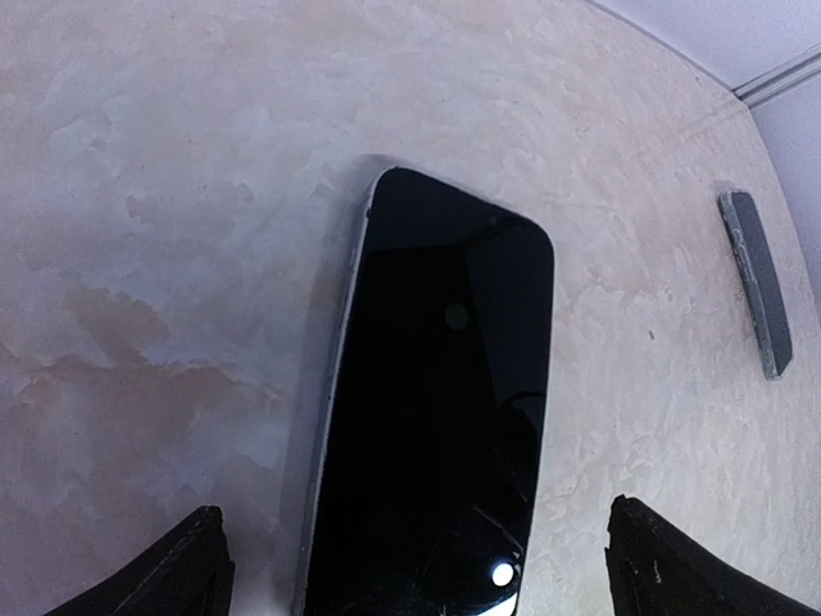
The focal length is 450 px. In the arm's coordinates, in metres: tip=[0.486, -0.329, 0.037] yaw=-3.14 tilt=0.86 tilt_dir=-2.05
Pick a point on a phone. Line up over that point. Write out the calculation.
Phone: pixel (423, 499)
Spot straight below the gripper: (383, 520)
Offset right in the picture ≈ 0.012 m
Offset up in the picture ≈ 0.005 m
Picture right, in the arm's axes = (cos(yaw), sin(yaw)) = (cos(-3.14), sin(-3.14)) = (-1.000, -0.002)
Picture up, in the arm's axes = (-sin(yaw), cos(yaw)) = (0.002, -1.000)
Move = offset right × picture right + offset up × picture up = 0.012 × (-1.000, -0.002) + 0.005 × (0.002, -1.000) = (-0.012, -0.005) m
New position = tip + move = (0.486, -0.329) + (-0.012, -0.005) = (0.474, -0.334) m
Length of the move = √((-0.012)² + (-0.005)²) = 0.013 m
Lined up before moving (within 0.02 m)? 0.013 < 0.02, so yes
